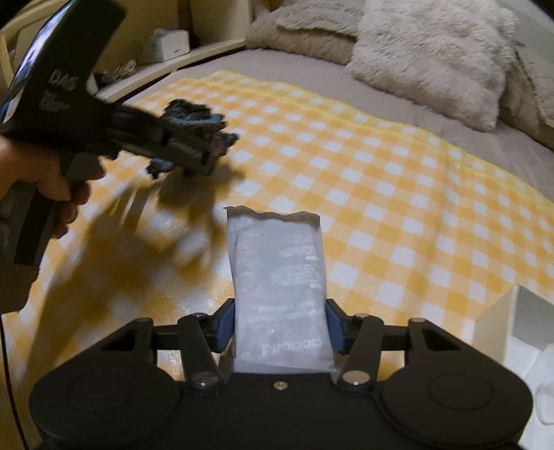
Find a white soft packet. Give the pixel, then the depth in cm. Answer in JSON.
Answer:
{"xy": [277, 277], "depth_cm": 13.3}

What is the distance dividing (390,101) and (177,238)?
44.3 centimetres

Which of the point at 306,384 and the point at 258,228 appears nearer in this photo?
the point at 306,384

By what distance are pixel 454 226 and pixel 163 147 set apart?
0.848 ft

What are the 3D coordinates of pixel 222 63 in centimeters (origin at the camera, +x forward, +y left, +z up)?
(51.1, 14.8, 43.2)

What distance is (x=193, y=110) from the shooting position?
207mm

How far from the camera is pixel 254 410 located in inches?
1.80

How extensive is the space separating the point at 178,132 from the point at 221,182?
118 millimetres

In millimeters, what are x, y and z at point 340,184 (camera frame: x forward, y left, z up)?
(254, -58, 57)

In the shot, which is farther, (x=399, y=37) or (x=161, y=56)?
(x=161, y=56)

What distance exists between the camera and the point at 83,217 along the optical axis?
0.673ft

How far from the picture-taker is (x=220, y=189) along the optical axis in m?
0.242

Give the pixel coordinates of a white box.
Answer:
[512, 322]

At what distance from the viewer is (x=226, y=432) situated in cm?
3.9

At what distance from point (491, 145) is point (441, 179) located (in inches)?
8.82

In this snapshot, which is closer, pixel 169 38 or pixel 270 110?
pixel 270 110

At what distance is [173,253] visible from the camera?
19.3cm

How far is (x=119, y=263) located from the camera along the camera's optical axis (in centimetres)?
18.1

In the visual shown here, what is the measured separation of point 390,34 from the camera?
14.55 inches
